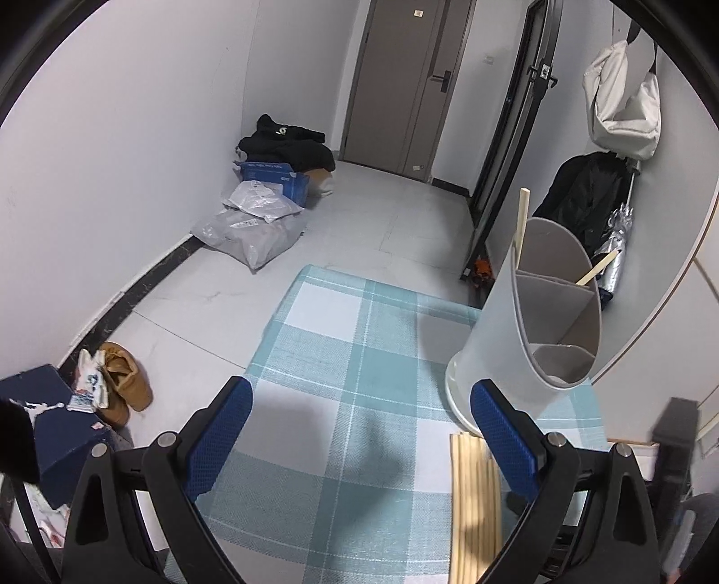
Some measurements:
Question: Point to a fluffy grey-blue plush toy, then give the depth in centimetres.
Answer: no fluffy grey-blue plush toy in view

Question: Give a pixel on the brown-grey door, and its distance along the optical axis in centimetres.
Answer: (405, 81), 173.7 cm

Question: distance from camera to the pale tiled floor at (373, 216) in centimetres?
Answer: roughly 152.8 cm

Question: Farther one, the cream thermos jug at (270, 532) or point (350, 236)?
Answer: not visible

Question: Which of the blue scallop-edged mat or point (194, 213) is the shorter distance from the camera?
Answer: no blue scallop-edged mat in view

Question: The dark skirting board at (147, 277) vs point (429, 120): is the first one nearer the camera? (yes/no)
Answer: yes

